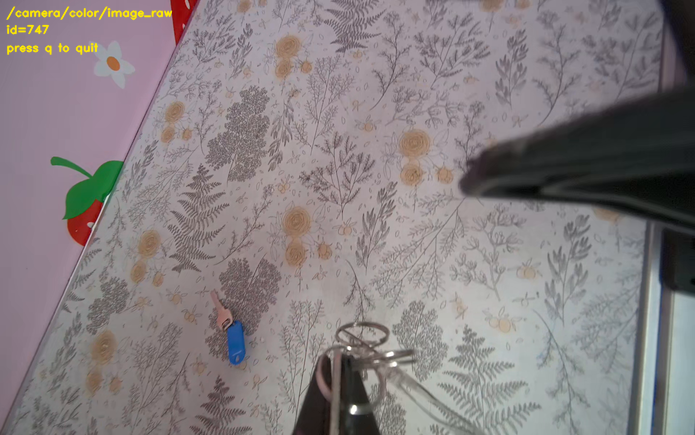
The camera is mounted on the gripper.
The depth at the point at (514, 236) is 0.27 m.
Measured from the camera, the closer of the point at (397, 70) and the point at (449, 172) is the point at (449, 172).
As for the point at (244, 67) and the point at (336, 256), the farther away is the point at (244, 67).
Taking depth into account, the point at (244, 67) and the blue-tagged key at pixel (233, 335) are 0.40 m apart.
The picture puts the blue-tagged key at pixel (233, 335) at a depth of 0.31 m.
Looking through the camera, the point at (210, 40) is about 0.45 m away.
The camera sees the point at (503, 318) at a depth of 0.26 m.
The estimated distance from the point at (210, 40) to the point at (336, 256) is 0.44 m.
